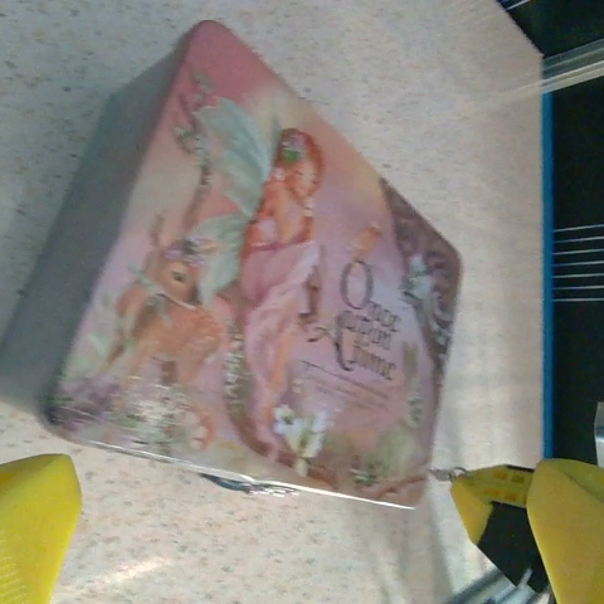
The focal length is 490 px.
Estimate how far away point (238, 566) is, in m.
0.311
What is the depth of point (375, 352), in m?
0.278
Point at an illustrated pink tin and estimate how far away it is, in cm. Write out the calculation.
Pixel: (263, 330)
Edges: (227, 476), (317, 114)
Span in the image = sqrt((317 - 227)^2 + (476 - 114)^2) = 373 px
Real span ≈ 17.7 cm
Depth = focal length * real span / span in the image = 490 * 17.7 / 373 = 23.3 cm
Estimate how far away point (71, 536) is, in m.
0.093
